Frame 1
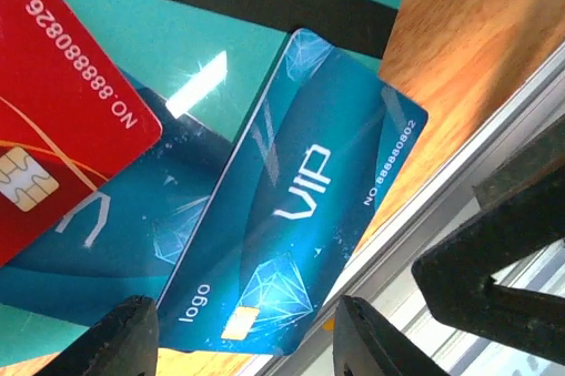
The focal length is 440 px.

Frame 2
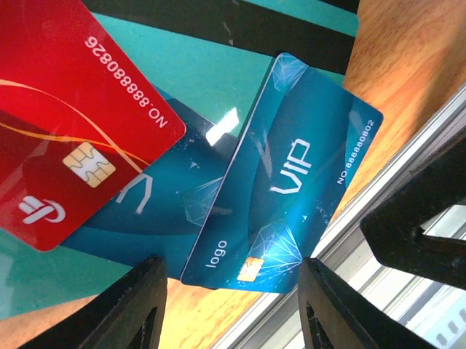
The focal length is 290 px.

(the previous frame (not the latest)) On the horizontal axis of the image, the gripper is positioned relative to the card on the right.
